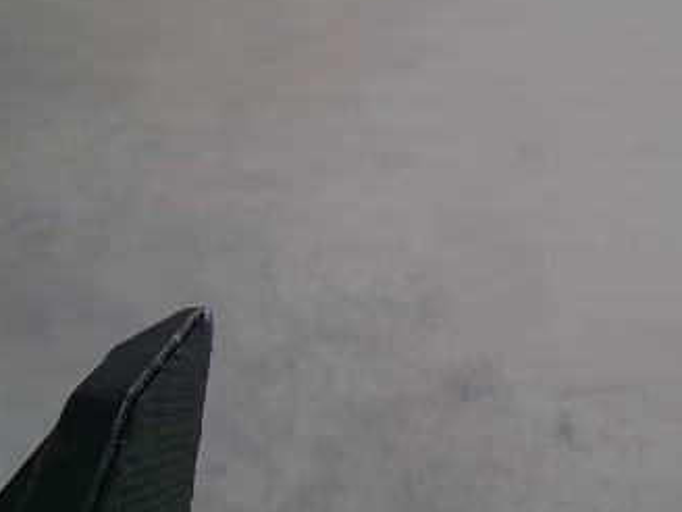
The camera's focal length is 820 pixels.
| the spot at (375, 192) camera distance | 214 millimeters |
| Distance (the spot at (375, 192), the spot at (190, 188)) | 49 millimeters |
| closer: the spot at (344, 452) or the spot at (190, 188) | the spot at (344, 452) |
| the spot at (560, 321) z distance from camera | 187 millimeters |
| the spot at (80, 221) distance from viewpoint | 215 millimeters |
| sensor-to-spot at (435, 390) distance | 181 millimeters |
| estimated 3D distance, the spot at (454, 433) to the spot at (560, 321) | 37 millimeters |
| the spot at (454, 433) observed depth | 175 millimeters |
